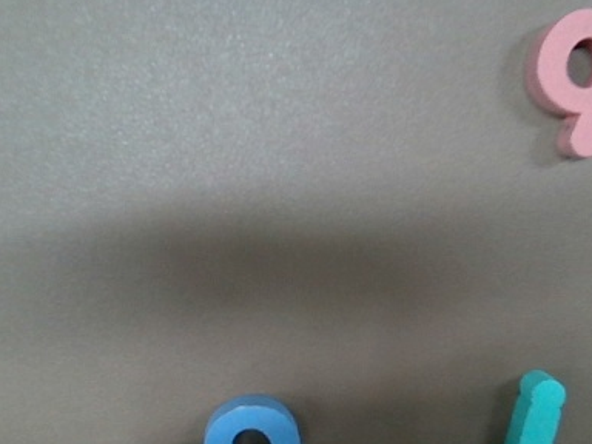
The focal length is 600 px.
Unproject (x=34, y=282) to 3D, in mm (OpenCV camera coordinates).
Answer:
(-65, 15, 148)

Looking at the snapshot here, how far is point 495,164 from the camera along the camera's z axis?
154mm

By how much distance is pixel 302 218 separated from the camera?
0.497 ft

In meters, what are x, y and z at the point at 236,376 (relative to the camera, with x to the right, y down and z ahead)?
(-0.015, 0.040, 0.153)

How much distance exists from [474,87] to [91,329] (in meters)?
0.114

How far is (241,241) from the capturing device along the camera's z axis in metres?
0.151

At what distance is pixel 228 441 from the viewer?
0.484 ft

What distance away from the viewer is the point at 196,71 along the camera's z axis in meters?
0.147

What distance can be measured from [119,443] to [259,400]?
39mm

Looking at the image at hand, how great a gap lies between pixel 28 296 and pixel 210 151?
0.191ft

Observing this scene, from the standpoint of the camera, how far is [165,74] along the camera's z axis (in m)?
0.147

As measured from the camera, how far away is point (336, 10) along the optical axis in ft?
0.488

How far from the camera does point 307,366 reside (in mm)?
154

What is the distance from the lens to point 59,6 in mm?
144

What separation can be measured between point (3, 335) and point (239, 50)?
0.303 feet

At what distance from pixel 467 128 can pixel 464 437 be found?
8.2 cm

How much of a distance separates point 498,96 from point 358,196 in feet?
0.143

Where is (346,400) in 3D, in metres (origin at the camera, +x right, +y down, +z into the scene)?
(0.013, 0.047, 0.156)
